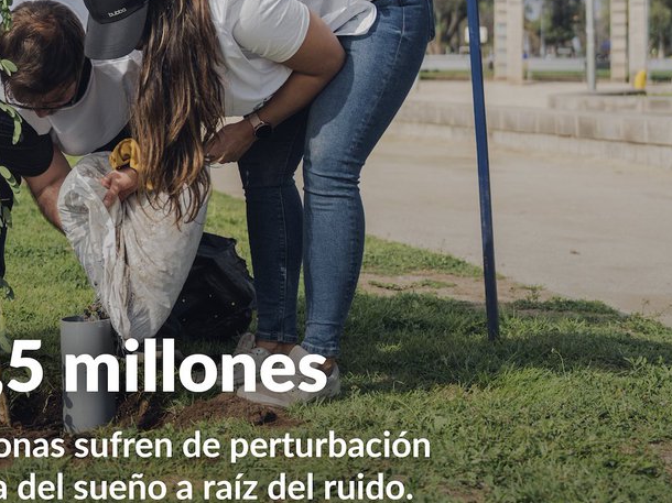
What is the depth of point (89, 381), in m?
3.50
